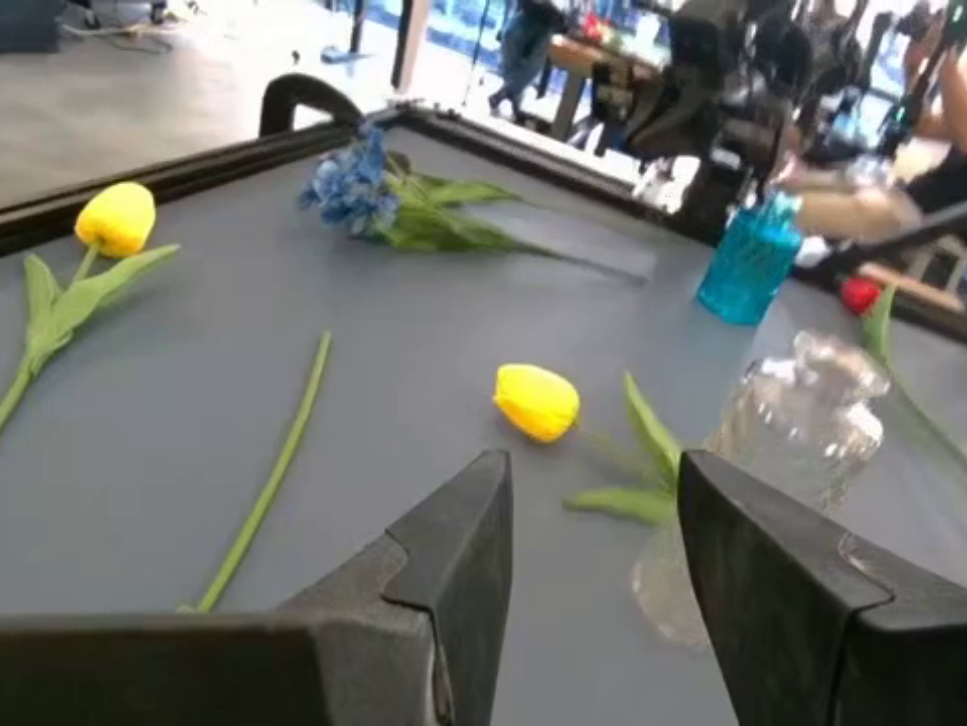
Should a centred tool travel away from or towards the left side of the frame to grab the pale green leaf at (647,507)?
Answer: Away from
Would a sideways shift to the camera's right take the gripper toward or away from the pale green leaf?
Answer: Toward
